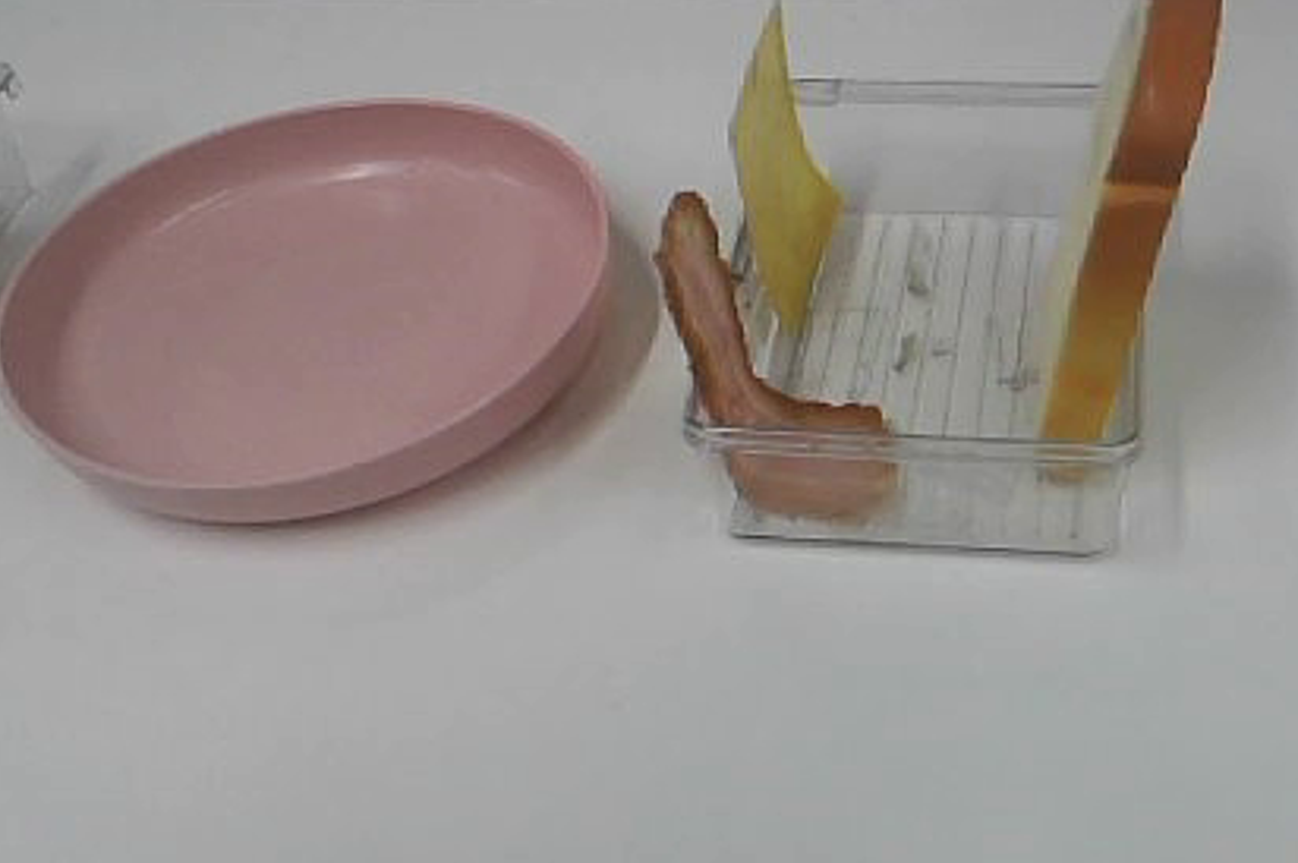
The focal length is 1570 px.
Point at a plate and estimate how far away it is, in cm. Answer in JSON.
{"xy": [304, 313], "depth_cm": 56.3}
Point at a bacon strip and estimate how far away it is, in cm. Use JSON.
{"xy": [823, 486], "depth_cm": 46.7}
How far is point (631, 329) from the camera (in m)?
0.560
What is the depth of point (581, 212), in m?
0.568
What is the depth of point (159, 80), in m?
0.679
